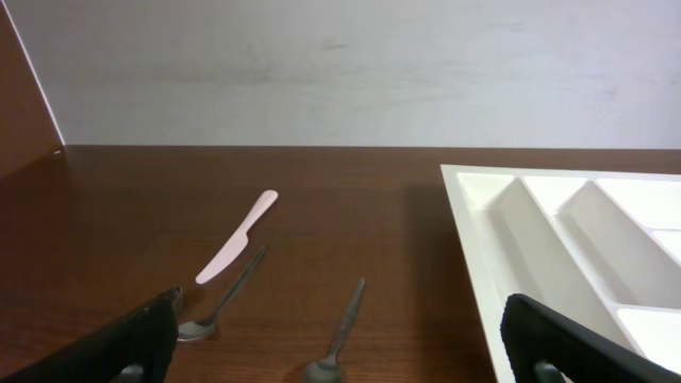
<question>Looking at this photo, what's the depth of the spoon at pixel (193, 330) (millimeters)? Return JSON.</question>
<answer>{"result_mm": 280}</answer>
<question>Side offset from my fingertips to the utensil handle at pixel (268, 197) (millimeters)? Return JSON. Use signs: + is right.</question>
<answer>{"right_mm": -97}</answer>
<question>Report the distance the pink knife at pixel (237, 243) lies ahead of the fingertips along the gripper's heading. Use millimeters. Return JSON.</question>
<answer>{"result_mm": 246}</answer>
<question>How much farther forward along the approach axis is the utensil handle at pixel (268, 197) than the fingertips (millimeters)? Return JSON.</question>
<answer>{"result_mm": 338}</answer>
<question>Does the spoon at pixel (193, 330) appear on the right-hand side relative to the gripper? Return JSON.</question>
<answer>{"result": false}</answer>
